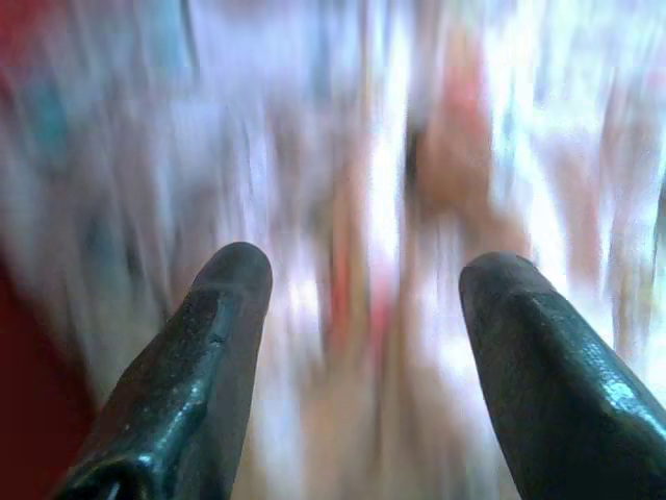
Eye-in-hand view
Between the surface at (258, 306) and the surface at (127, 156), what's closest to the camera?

The surface at (258, 306)

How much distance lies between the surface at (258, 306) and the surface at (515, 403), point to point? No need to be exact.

Roughly 5 centimeters

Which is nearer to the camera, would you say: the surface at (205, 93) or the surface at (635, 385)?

The surface at (635, 385)

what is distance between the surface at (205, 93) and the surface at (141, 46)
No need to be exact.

Roughly 6 centimeters

